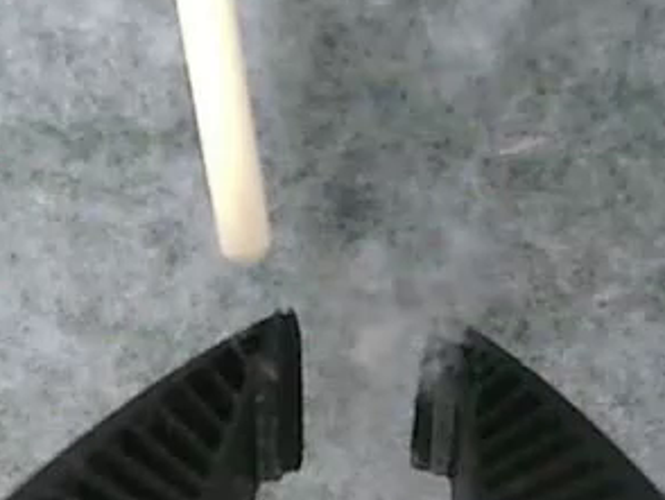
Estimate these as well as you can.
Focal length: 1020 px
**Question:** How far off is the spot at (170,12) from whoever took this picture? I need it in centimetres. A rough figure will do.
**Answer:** roughly 11 centimetres

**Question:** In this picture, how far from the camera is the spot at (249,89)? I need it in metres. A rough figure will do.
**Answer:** roughly 0.12 metres

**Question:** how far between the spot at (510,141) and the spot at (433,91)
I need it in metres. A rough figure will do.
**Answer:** roughly 0.01 metres

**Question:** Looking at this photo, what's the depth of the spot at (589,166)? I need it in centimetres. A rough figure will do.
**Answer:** roughly 12 centimetres

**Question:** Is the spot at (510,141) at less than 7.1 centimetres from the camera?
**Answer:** nope

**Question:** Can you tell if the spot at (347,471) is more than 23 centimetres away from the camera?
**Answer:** nope

